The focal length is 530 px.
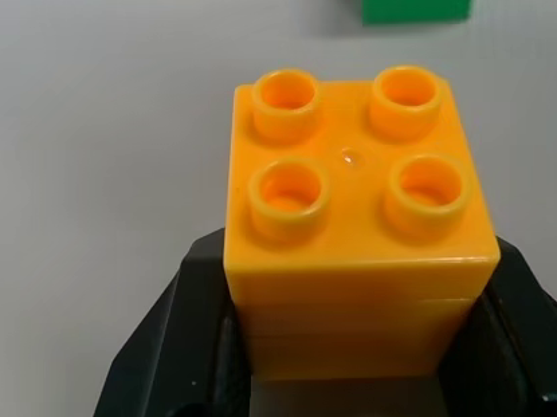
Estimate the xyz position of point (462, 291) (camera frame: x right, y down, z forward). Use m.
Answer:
(0.023, 0.011, 0.066)

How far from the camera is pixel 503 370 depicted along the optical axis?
6.1 centimetres

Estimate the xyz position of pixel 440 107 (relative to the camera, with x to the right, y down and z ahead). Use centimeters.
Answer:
(2.4, -1.5, 7.6)

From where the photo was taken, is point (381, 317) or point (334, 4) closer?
point (381, 317)

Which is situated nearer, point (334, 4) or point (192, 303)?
point (192, 303)

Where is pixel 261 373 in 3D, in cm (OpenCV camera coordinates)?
(-0.3, 2.7, 8.5)

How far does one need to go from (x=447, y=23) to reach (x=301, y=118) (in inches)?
4.49

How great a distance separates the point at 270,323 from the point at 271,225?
1.6cm

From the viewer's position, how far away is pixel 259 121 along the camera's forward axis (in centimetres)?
7.6

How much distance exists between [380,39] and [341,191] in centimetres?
11.1

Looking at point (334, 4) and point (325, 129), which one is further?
point (334, 4)

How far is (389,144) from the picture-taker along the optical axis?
7.5cm

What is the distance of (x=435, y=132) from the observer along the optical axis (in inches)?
3.01

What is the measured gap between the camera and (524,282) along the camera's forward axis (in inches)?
2.69

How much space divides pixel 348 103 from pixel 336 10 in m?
0.112

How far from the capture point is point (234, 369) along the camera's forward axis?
65mm

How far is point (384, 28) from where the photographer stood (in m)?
0.169

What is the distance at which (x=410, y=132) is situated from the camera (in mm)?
74

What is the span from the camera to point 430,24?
0.166 m

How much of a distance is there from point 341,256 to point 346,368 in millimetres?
29

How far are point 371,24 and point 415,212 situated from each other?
0.409 feet
